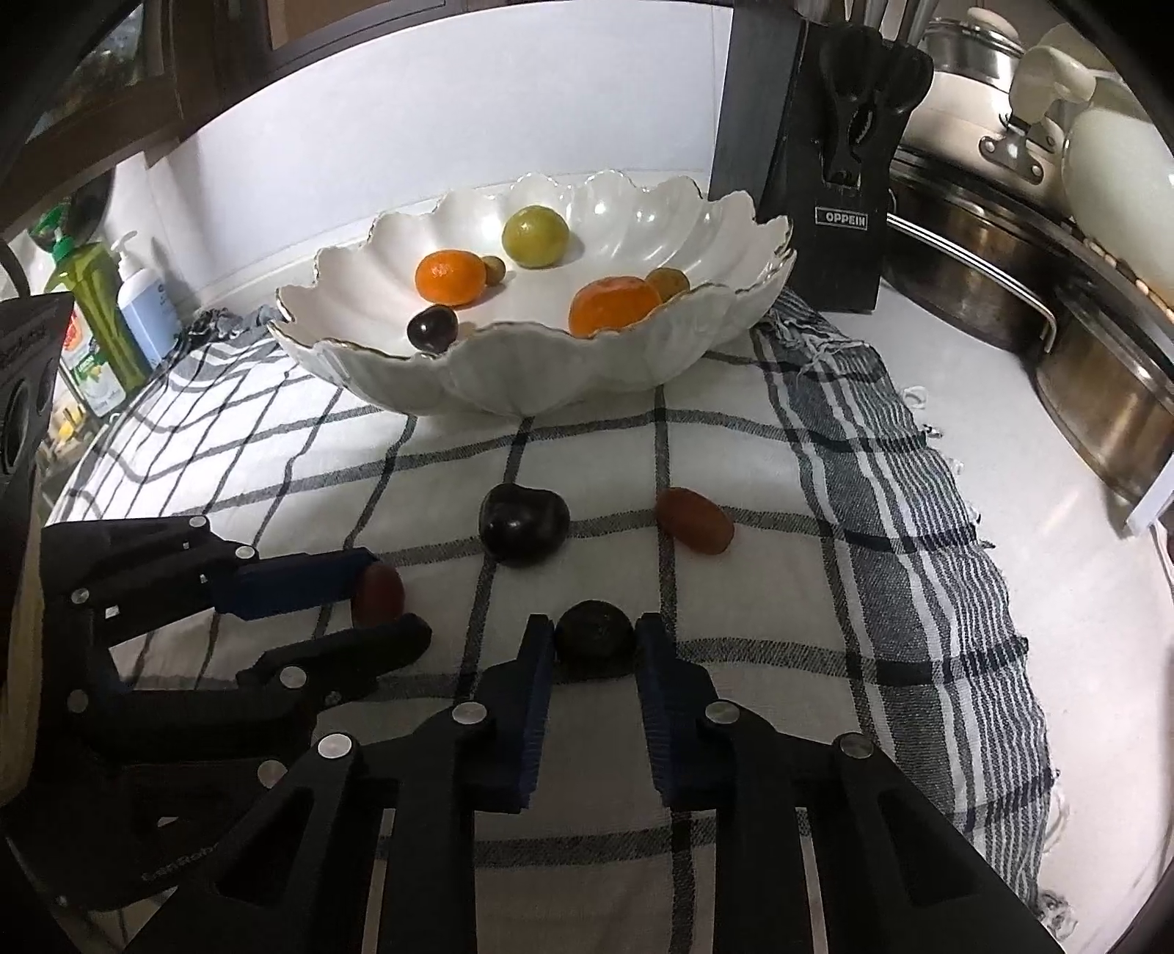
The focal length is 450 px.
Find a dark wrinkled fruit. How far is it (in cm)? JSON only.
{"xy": [593, 638], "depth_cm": 11.9}
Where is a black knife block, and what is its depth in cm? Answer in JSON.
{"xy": [843, 183], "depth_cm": 19.6}
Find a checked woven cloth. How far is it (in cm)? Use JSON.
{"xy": [843, 515], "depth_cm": 15.4}
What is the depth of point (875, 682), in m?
0.113
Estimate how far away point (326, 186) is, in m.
0.293
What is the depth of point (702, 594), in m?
0.139
